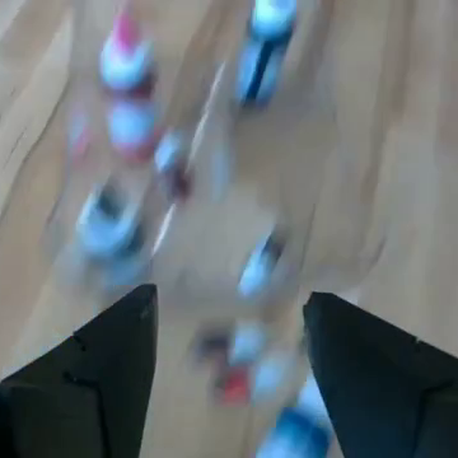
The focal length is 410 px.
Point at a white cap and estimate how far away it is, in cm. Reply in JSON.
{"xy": [266, 23], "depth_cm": 28.0}
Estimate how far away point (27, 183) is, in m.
0.321
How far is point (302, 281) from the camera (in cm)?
31.4
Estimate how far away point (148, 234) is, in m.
0.315
